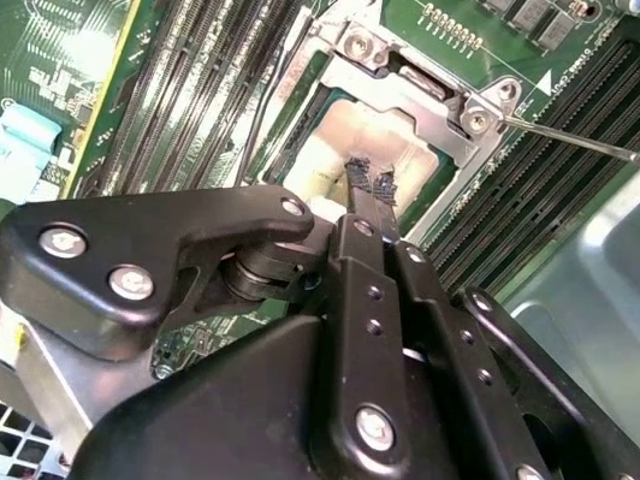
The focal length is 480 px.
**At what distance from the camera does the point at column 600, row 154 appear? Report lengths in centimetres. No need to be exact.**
17 centimetres

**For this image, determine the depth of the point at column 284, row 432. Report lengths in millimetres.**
64 millimetres

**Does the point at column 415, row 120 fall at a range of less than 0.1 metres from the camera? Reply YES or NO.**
NO

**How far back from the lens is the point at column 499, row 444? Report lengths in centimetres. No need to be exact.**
7 centimetres

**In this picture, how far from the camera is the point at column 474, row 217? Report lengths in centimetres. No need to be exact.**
18 centimetres

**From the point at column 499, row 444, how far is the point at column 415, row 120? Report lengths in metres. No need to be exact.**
0.11 metres

